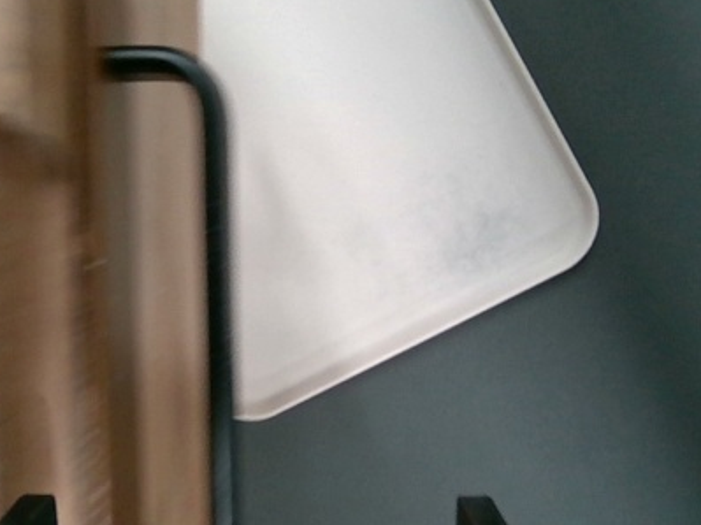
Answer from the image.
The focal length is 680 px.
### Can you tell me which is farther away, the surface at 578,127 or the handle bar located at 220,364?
the surface at 578,127

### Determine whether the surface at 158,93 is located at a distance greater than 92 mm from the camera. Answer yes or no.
yes

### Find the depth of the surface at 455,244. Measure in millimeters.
421 mm

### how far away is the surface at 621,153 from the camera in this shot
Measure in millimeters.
412 mm

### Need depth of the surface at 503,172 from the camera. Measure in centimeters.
41.6 cm

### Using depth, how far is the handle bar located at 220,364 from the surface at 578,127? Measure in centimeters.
30.2 cm

